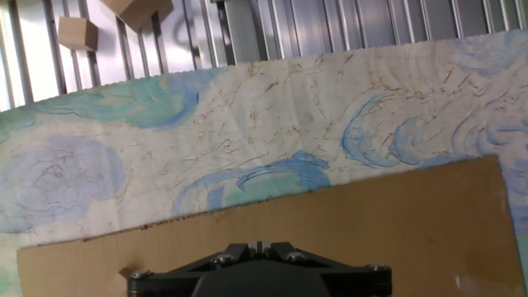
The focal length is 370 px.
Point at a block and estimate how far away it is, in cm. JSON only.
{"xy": [77, 29], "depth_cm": 41.1}
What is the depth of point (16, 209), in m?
0.43
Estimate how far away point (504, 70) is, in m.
0.46
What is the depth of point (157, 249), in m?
0.43
